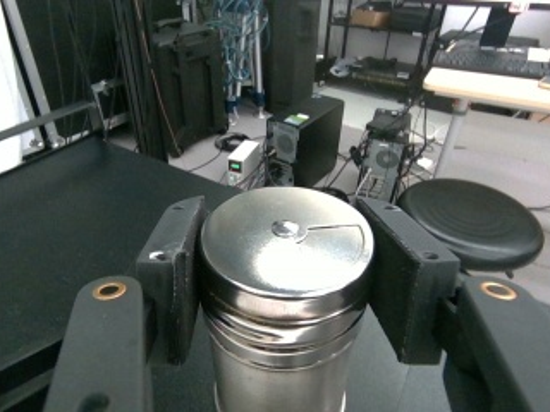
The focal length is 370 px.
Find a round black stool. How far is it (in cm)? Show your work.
Position in the image: (482, 224)
Endpoints: (433, 179), (521, 265)
Size in pixels = sqrt((521 - 433)^2 + (265 - 179)^2) = 123 px
Actual size ≈ 30.1 cm
Distance from the camera = focal length * actual size / size in pixels = 370 * 30.1 / 123 = 90.5 cm
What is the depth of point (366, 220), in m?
0.084
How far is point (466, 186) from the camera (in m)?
0.985
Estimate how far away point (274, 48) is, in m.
2.186
